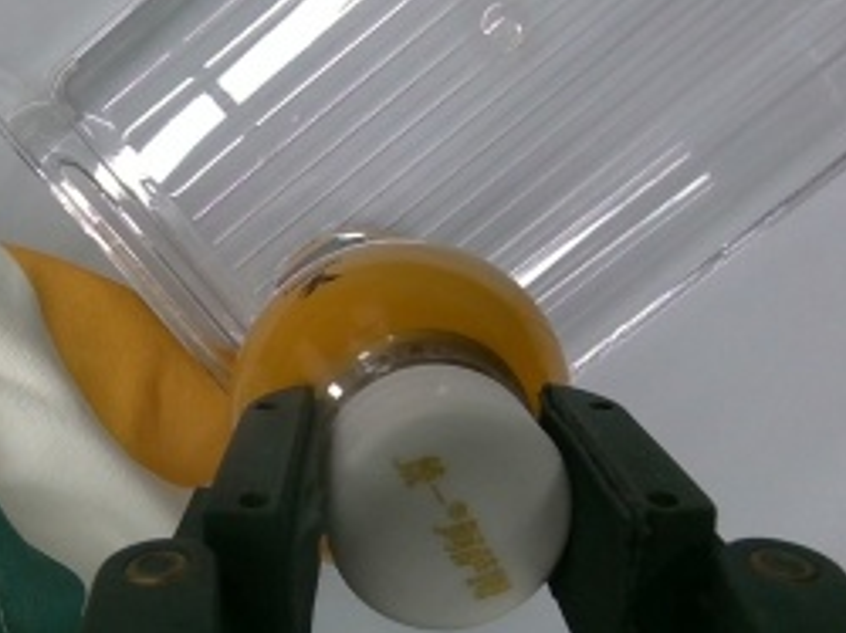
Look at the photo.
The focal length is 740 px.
Judging by the image, how wide do you think the white cap is, in m? Approximately 0.029 meters.
Which is nearer to the camera, would you say: the bottle or the white cap? That's the white cap.
